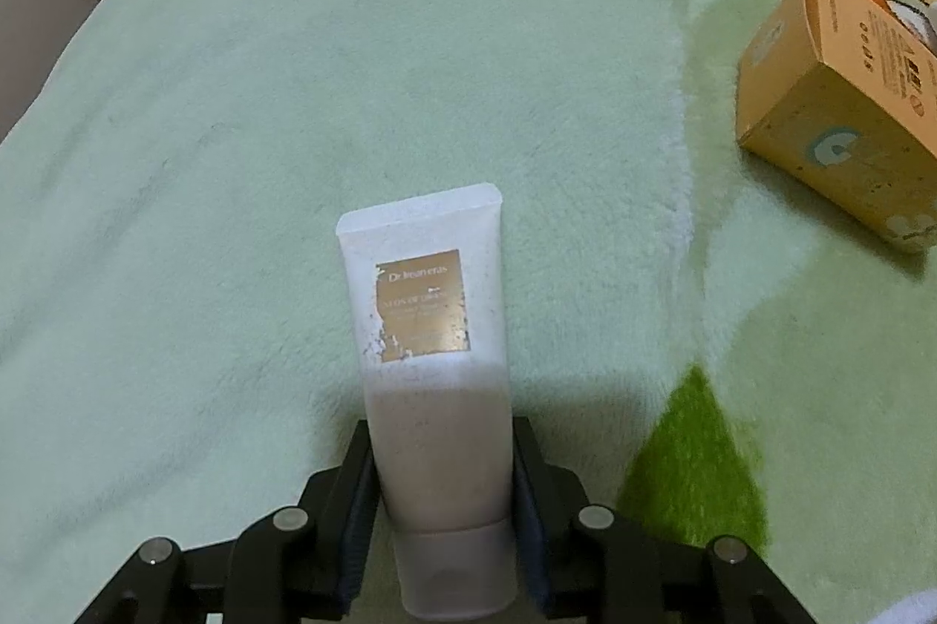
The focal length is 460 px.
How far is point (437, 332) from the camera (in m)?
0.095
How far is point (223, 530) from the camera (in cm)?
9.9
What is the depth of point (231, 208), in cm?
11.8
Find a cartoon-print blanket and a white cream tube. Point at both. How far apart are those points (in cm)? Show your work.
Cartoon-print blanket: at (382, 79), depth ≈ 11.7 cm
White cream tube: at (431, 323), depth ≈ 9.5 cm
Difference across the image ≈ 7.1 cm
Depth difference = 11.7 − 9.5 = 2.2 cm
Distance = √(difference across the image² + depth difference²) = √(7.1² + 2.2²) = 7.4 cm
